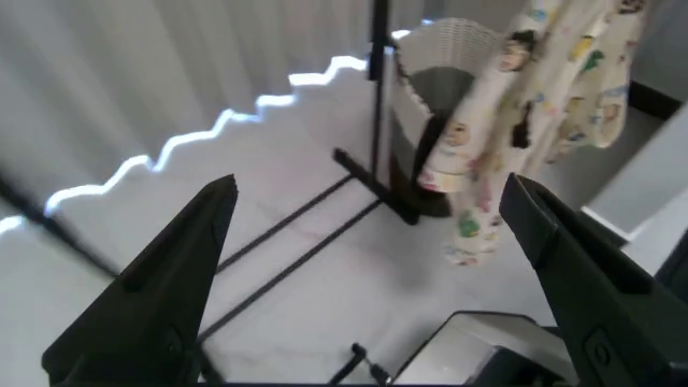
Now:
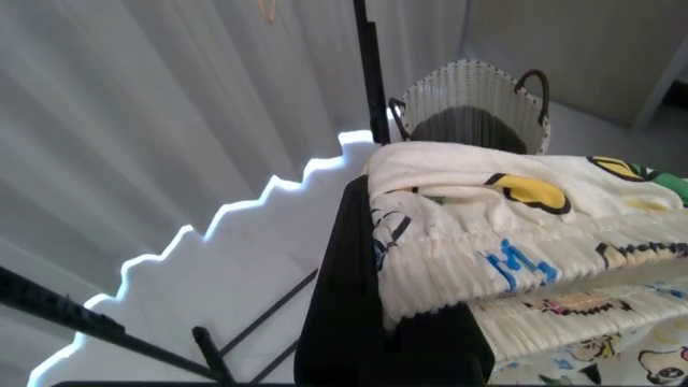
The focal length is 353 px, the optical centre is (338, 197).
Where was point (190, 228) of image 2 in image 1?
[141, 159]
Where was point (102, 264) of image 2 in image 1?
[27, 192]
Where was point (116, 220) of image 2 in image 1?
[51, 139]
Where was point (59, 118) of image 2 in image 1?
out of view
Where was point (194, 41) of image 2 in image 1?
out of view
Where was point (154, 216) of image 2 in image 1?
[98, 142]
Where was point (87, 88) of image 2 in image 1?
out of view
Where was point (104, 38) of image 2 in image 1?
out of view
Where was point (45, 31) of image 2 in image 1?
out of view
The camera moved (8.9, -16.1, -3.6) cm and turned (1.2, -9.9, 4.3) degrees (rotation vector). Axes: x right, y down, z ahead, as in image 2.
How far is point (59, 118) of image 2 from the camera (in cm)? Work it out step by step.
Same point in image 1: out of view, so can't triangulate
Depth ~ 87.2 cm
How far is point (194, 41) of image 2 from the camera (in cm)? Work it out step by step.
Same point in image 1: out of view, so can't triangulate
Depth ~ 96.9 cm
